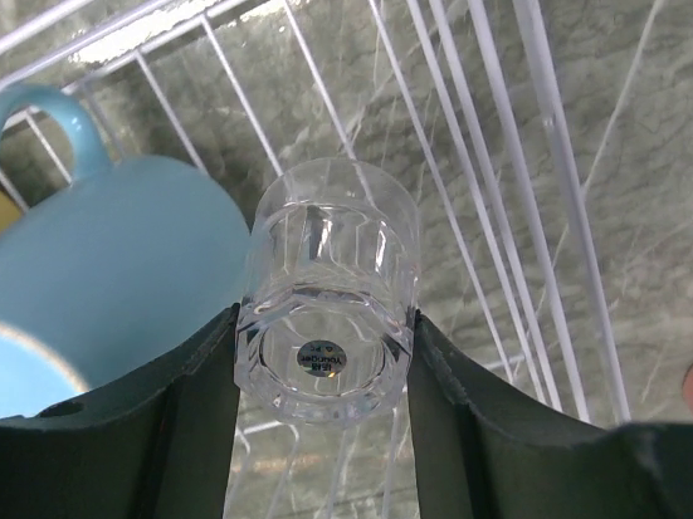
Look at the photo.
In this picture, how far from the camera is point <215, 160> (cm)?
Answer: 23.0 cm
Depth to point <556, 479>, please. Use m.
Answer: 0.047 m
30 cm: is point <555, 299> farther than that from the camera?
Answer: No
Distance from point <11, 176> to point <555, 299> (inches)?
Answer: 11.0 in
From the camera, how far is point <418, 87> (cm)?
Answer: 21.0 cm
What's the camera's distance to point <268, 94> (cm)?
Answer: 21.5 cm
